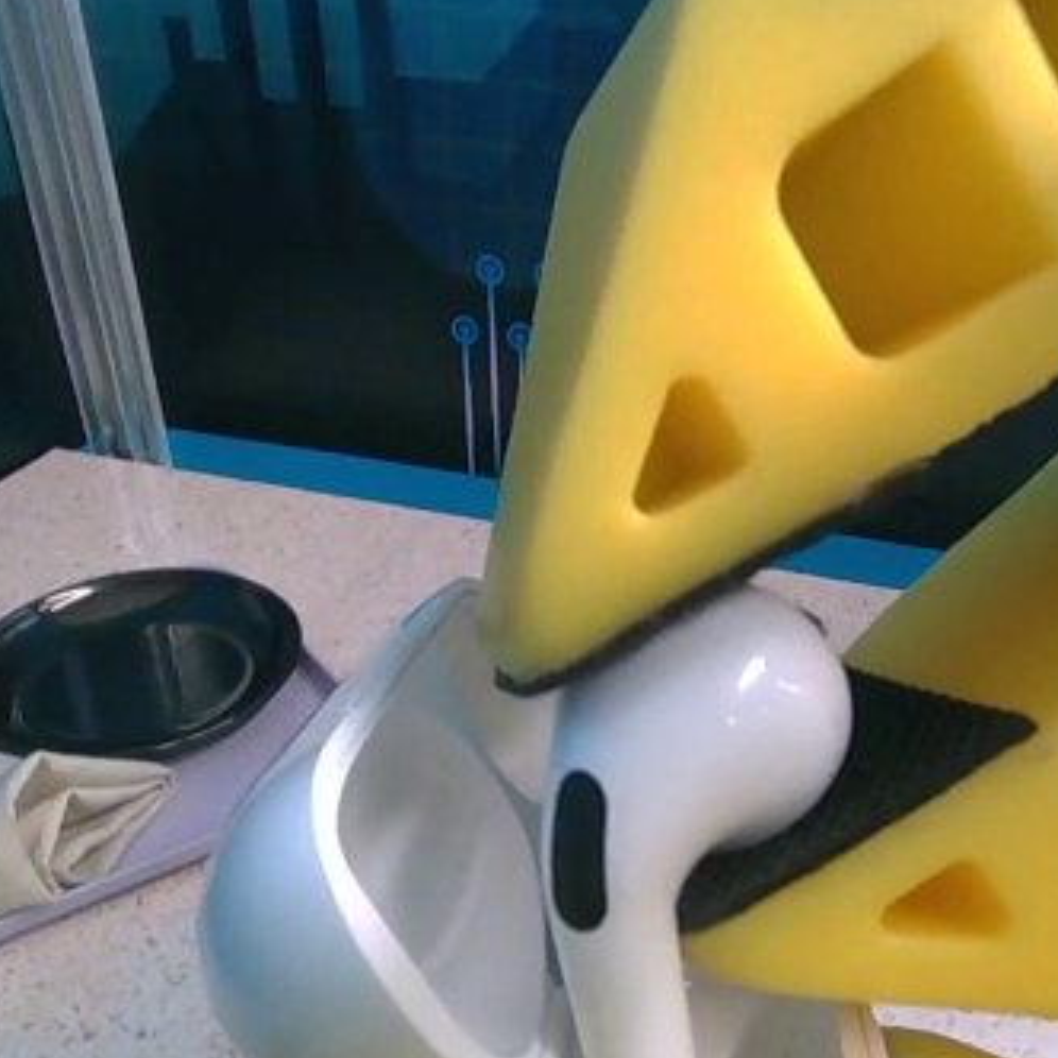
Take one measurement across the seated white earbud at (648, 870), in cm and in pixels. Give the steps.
Physical span ≈ 2.5 cm
Edges: (581, 1050), (755, 591)
Span in the image = √((755 − 581)² + (1050 − 591)²) = 491 px
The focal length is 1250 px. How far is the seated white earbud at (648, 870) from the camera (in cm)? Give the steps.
Distance = focal length × physical span / span in the image = 1250 × 2.5 / 491 = 6.4 cm
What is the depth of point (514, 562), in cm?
6.1
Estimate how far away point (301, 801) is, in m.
0.061
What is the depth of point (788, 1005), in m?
0.075
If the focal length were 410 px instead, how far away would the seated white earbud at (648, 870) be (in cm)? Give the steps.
Distance = focal length × physical span / span in the image = 410 × 2.5 / 491 = 2.1 cm
